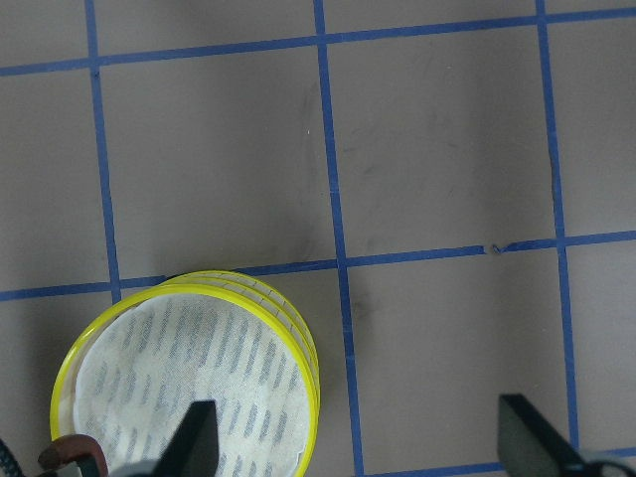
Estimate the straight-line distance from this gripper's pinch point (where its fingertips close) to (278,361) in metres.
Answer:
0.261

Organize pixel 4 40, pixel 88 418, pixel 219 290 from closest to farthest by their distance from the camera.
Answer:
pixel 219 290 < pixel 88 418 < pixel 4 40

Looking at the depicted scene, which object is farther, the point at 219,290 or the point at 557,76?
the point at 557,76

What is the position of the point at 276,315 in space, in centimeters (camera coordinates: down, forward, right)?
(7.1, 40.7, -4.2)

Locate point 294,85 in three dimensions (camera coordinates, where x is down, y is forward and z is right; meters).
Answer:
(-0.160, 0.492, -0.031)

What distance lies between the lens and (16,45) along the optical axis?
0.488m

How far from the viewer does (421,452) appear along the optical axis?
50.5 cm

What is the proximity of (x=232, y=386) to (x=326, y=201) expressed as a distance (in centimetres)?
21.0

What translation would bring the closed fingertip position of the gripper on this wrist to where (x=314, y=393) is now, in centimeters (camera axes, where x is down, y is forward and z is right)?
(7.1, 22.2, -1.9)

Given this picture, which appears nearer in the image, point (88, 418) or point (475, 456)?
point (88, 418)

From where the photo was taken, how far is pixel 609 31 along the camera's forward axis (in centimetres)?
49.3

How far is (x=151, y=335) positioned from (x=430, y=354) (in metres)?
0.289

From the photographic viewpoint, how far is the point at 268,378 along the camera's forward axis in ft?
1.347

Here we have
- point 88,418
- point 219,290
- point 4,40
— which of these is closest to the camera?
point 219,290

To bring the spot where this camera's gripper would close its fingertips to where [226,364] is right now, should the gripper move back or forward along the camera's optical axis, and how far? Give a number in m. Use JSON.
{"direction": "forward", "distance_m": 0.251}

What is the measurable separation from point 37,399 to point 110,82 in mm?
353

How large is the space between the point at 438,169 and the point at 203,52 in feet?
0.924

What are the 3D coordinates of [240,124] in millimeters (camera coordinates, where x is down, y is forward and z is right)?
(-119, 493, -89)

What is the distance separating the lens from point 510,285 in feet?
1.642

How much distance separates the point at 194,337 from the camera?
1.343ft

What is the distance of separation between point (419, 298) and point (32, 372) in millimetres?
430

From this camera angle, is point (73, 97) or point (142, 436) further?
point (73, 97)

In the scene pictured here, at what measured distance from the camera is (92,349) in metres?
0.397

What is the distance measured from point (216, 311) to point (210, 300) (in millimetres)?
11

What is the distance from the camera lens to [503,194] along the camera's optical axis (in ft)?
1.632

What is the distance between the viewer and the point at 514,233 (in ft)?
1.636

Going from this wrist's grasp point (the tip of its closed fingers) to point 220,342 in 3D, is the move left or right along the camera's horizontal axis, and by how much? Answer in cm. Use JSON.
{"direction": "left", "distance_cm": 10.3}
